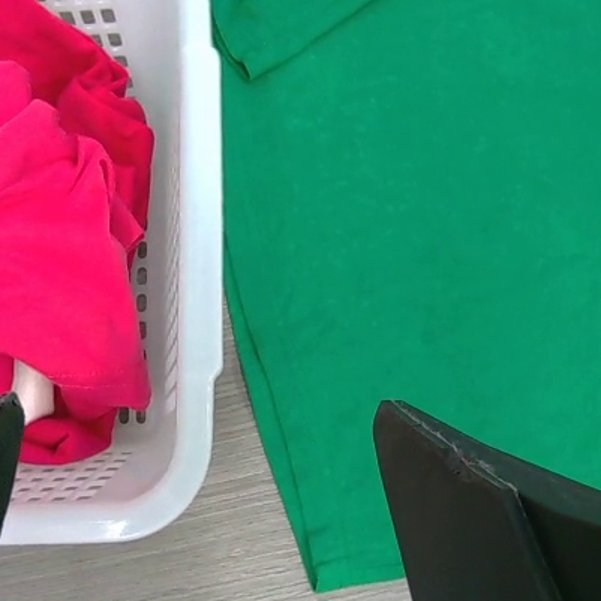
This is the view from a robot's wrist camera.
> Which way must you shift to be aligned with the white basket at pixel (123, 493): left or right? Return JSON.
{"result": "left"}
> In the direction the gripper is pointing, how far off is the white basket (cm)? Round it. Return JSON.
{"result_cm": 2}
